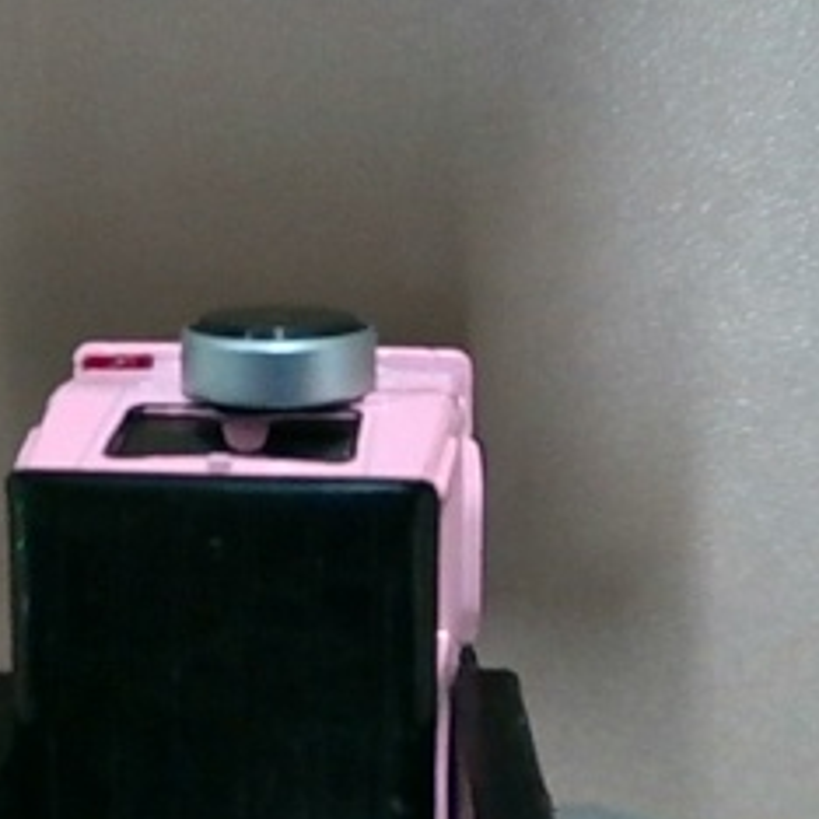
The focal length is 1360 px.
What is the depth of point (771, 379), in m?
0.17
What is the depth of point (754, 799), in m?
0.18
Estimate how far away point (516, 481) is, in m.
0.18
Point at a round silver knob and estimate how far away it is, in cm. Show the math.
Pixel: (278, 358)
Edge pixels: (183, 358), (372, 358)
Size in pixels = 372 − 183 = 189 px
Physical size ≈ 2.0 cm
Distance = focal length × physical size / size in pixels = 1360 × 2.0 / 189 = 14.4 cm
